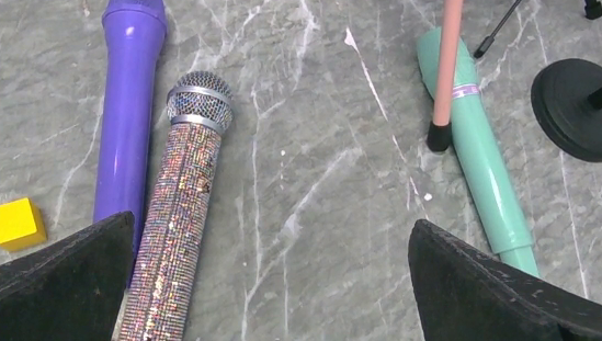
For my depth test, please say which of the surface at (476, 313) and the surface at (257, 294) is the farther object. The surface at (257, 294).
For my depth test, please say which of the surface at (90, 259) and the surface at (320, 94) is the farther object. The surface at (320, 94).
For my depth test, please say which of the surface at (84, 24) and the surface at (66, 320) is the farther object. The surface at (84, 24).
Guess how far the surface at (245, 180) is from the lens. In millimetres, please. 371 mm.
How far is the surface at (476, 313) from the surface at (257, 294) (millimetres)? 262 mm.
